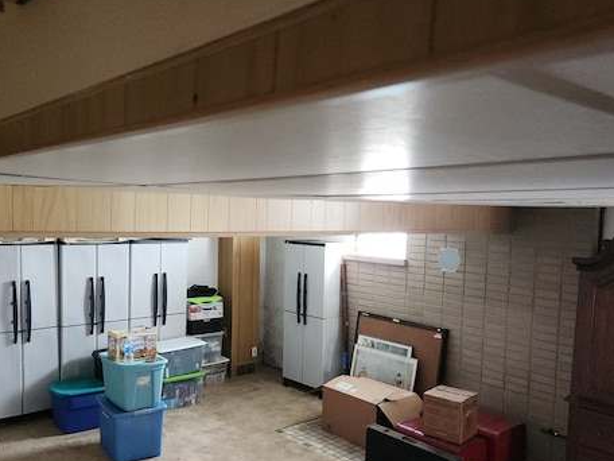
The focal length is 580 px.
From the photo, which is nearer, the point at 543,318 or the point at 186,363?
the point at 543,318

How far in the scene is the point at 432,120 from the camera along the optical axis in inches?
16.7

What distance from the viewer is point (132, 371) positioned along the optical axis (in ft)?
15.0

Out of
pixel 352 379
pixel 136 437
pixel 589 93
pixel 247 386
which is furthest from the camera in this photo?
pixel 247 386

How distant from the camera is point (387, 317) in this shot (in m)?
5.91

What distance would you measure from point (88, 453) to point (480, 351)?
3478mm

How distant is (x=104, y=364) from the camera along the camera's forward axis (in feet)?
15.6

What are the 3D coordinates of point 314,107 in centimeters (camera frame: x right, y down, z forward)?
(0, -8, 37)

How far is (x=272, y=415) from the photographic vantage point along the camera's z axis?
5657mm

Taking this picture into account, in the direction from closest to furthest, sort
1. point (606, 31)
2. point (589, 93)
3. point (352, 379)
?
point (606, 31) < point (589, 93) < point (352, 379)

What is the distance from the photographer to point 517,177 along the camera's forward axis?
0.99 m

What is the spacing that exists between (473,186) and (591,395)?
10.8 feet

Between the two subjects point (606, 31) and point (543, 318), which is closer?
point (606, 31)

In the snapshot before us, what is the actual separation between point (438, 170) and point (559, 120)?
402 mm

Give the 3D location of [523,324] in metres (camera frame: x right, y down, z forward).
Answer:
(1.80, 0.79, 4.82)

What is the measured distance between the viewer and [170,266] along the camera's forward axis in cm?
597

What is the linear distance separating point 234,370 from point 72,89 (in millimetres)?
6639

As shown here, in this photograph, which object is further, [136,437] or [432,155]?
[136,437]

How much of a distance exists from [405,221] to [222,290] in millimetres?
3197

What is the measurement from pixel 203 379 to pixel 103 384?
129 centimetres

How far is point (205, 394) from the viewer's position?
20.4 feet

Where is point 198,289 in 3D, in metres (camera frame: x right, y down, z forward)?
(-1.29, 0.70, 6.79)

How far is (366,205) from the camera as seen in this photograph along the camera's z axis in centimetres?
466
